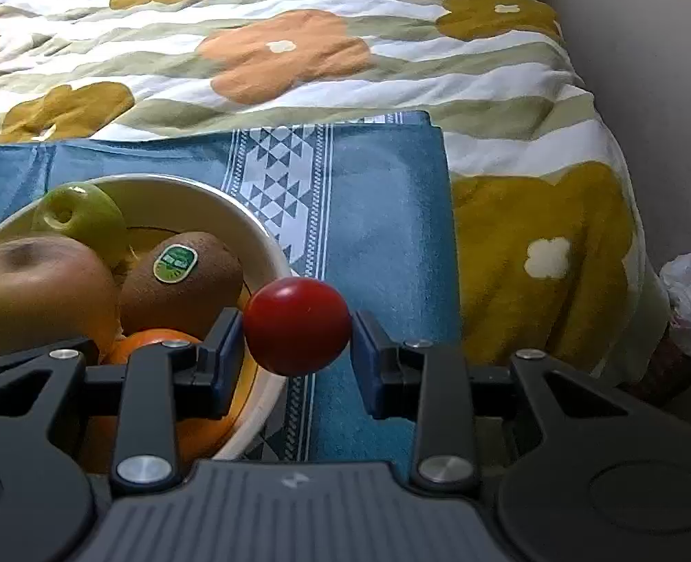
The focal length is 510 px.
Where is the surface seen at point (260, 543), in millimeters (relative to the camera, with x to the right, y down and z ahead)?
(-8, 29, 50)

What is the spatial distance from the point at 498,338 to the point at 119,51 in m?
0.790

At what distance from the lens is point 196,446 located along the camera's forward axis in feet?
0.591

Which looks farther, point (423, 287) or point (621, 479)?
point (423, 287)

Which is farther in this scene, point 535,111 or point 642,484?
point 535,111

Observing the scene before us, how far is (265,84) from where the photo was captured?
2.386ft

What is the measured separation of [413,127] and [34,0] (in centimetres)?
120.6

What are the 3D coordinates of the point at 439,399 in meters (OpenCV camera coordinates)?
(0.015, 0.020, 0.082)

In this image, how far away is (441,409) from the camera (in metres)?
0.079

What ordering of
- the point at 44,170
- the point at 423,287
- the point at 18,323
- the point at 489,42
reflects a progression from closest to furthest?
1. the point at 18,323
2. the point at 423,287
3. the point at 44,170
4. the point at 489,42

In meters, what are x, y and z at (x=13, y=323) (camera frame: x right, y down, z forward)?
(-0.119, 0.020, 0.158)

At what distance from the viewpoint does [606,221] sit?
516mm

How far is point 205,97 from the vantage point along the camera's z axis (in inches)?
27.90

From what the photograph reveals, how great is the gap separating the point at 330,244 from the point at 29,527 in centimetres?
24.8

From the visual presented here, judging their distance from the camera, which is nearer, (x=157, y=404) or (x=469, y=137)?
(x=157, y=404)

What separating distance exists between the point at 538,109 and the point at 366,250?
0.482 m

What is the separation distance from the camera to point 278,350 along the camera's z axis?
13.9 centimetres

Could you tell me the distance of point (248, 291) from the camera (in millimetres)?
248

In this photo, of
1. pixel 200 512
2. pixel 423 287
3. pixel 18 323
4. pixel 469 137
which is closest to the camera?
pixel 200 512

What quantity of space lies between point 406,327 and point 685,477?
0.194 m

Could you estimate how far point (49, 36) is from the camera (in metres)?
0.888

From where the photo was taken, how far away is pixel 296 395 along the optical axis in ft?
0.759

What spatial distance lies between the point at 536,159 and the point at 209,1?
0.738m
